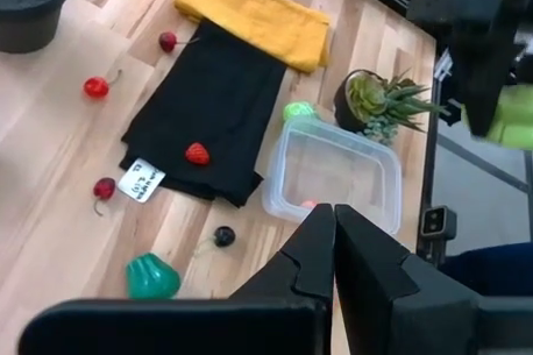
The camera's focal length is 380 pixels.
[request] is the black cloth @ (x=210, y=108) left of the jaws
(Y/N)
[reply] Y
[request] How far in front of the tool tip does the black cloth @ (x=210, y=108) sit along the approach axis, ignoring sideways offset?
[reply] 15.3 in
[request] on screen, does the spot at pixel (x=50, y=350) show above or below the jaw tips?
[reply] below
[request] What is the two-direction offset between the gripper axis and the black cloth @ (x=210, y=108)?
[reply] 5.4 in to the left, 2.1 in down
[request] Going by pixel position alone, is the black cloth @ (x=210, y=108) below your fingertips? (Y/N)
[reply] N
